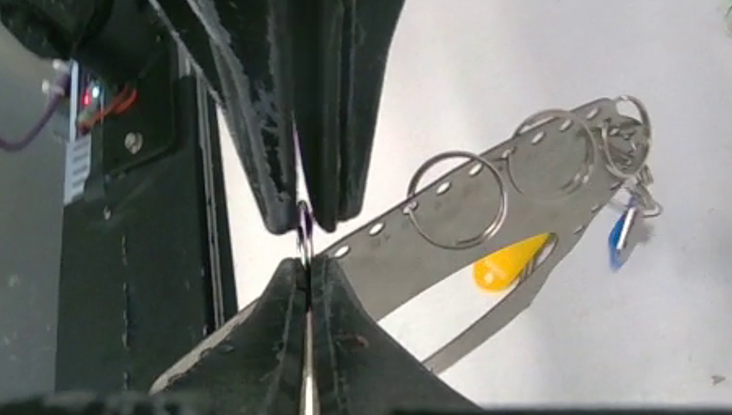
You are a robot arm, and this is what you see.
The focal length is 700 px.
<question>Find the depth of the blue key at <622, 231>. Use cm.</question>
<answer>34.5 cm</answer>
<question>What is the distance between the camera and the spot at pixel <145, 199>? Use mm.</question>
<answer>498 mm</answer>
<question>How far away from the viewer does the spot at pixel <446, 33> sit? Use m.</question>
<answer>0.437 m</answer>
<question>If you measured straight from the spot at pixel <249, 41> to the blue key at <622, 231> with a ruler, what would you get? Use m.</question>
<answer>0.276 m</answer>
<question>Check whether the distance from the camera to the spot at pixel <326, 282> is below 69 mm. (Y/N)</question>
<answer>N</answer>
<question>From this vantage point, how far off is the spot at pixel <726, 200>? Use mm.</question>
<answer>334 mm</answer>
